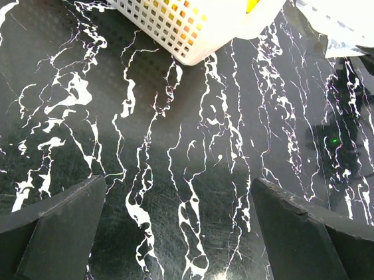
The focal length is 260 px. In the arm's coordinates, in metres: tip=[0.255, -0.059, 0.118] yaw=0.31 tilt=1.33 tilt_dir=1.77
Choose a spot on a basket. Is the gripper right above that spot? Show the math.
Basket: pixel (187, 30)
Going straight down, the gripper lands at: (130, 219)
Offset right in the picture ≈ 0.030 m
Offset up in the picture ≈ 0.197 m
Picture right, in the arm's axes = (cos(yaw), sin(yaw)) = (cos(0.31), sin(0.31)) = (0.952, 0.305)
Picture up, in the arm's axes = (-sin(yaw), cos(yaw)) = (-0.305, 0.952)
Move = offset right · picture right + offset up · picture up = 0.030 · (0.952, 0.305) + 0.197 · (-0.305, 0.952) = (-0.032, 0.197) m
Goal = tip + move = (0.255, -0.059) + (-0.032, 0.197) = (0.223, 0.138) m
Distance to move = √((-0.032)² + 0.197²) = 0.200 m
Lined up (within 0.02 m)? 0.200 ≥ 0.02, so no
